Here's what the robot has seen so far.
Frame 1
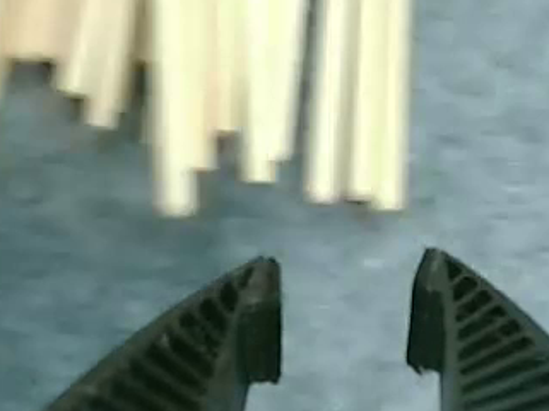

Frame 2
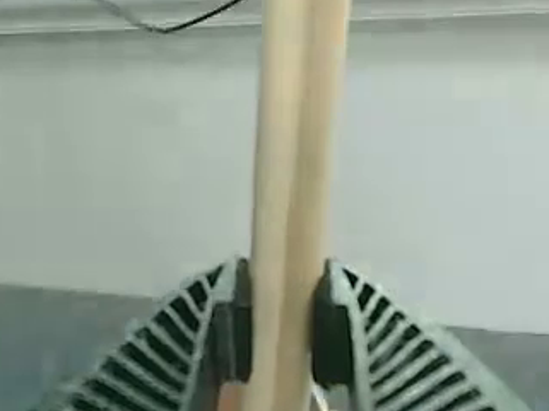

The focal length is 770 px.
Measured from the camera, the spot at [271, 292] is 12.5cm away.
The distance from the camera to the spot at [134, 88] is 56.7cm.
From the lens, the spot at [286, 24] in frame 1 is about 15.1cm away.
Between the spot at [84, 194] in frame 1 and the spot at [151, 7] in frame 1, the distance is 3.7cm.
